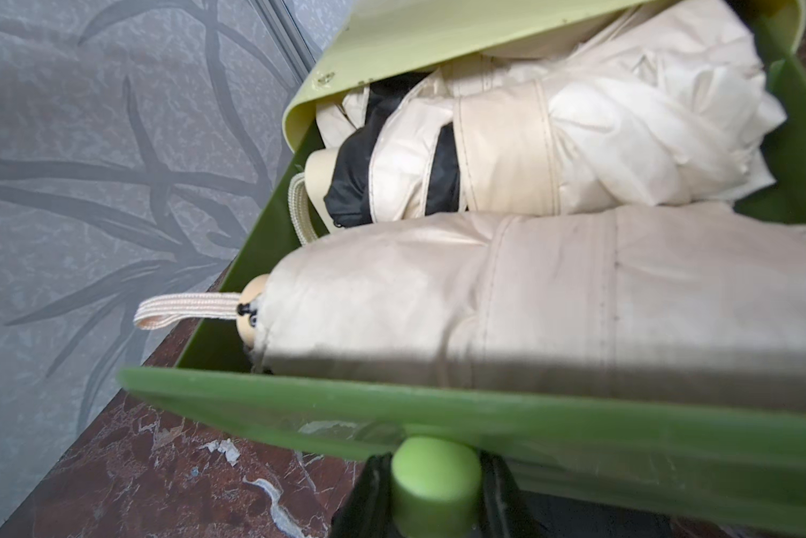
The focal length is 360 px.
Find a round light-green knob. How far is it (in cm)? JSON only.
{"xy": [436, 468], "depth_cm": 8.0}
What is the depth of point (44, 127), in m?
0.407
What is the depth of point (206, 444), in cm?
35.3
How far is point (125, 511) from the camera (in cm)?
33.8
